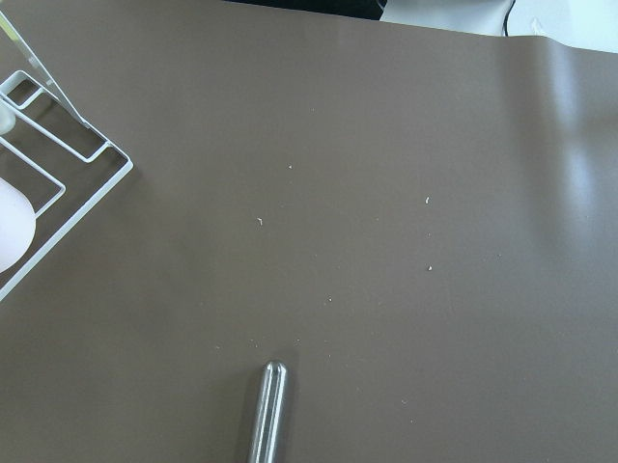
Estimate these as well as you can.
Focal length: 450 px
Operator: How much depth separates the surface at x=445, y=362 from the surface at x=599, y=161 in mm? Answer in JSON.
Robot: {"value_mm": 76}
